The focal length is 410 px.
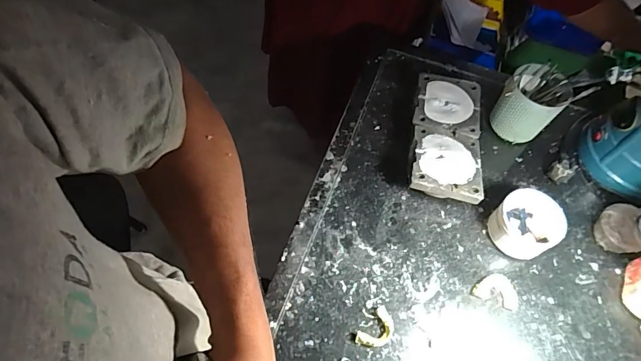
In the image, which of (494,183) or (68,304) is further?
(494,183)

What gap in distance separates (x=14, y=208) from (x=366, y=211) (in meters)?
0.524

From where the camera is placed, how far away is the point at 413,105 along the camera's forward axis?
74.8 centimetres

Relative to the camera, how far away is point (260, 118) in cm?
157.0

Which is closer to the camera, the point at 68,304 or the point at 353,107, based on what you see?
the point at 68,304

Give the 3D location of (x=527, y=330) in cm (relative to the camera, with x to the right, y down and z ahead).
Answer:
(29.3, 21.2, 57.8)

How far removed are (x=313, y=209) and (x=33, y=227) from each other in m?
0.490

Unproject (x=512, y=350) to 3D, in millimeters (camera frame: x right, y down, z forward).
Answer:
(266, 236, 566)

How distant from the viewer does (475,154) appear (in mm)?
677

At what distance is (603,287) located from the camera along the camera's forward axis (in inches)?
24.27

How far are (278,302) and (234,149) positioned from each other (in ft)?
0.982

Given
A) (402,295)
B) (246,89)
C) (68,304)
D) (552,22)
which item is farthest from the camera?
(246,89)

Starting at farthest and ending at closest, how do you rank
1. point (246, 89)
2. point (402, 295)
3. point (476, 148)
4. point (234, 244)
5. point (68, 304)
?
point (246, 89) → point (476, 148) → point (402, 295) → point (234, 244) → point (68, 304)

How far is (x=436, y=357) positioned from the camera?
0.552m

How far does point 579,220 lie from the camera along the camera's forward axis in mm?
668

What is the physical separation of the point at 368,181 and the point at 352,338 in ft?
0.821

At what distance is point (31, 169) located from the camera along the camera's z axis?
0.612 ft

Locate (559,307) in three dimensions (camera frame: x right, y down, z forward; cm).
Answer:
(34.9, 18.5, 59.7)

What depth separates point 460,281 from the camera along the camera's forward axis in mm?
604

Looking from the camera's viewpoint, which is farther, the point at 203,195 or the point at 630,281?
the point at 630,281

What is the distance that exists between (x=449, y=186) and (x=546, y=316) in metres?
0.230

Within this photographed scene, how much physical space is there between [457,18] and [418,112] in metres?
0.341

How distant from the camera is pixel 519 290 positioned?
604mm
